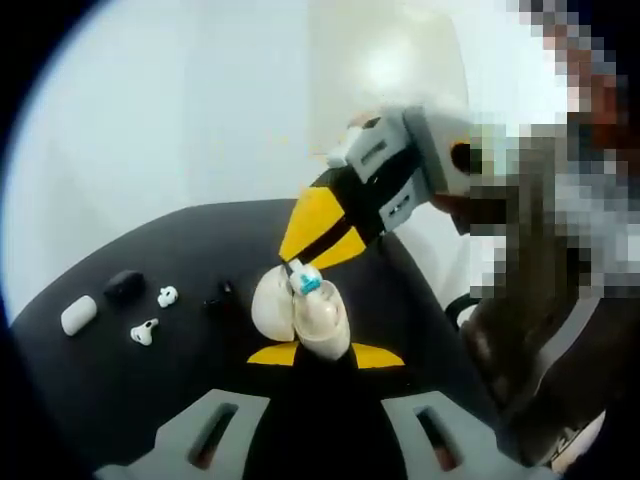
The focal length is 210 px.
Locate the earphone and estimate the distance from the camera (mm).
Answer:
(305,283), 100 mm

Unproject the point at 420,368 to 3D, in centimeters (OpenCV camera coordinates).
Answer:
(5.6, 7.3, 10.2)

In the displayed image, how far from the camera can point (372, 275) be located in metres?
0.21

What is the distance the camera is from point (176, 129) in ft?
1.87

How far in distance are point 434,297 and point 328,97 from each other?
711mm

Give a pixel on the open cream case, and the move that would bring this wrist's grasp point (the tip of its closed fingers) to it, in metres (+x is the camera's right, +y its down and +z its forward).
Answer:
(310, 315), offset (-0.005, -0.018, -0.027)

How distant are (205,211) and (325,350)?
24.92 inches

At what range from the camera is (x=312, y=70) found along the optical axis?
1.813ft

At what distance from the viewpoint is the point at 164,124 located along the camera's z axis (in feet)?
1.63

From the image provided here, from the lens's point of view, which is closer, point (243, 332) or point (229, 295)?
point (243, 332)

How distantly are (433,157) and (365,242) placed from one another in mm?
79

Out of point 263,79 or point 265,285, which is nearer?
point 265,285

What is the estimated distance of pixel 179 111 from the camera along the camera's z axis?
55.0 cm

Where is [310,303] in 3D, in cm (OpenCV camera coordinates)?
(-0.8, 2.7, 9.9)

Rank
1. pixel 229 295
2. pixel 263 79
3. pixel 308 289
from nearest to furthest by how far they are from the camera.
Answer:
pixel 308 289 < pixel 229 295 < pixel 263 79

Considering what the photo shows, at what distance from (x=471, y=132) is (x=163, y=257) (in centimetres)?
38.2

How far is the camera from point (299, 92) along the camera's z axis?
1.936 feet

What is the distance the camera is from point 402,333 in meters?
0.13

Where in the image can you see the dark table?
(120, 390)

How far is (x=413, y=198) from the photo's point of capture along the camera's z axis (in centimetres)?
14.8
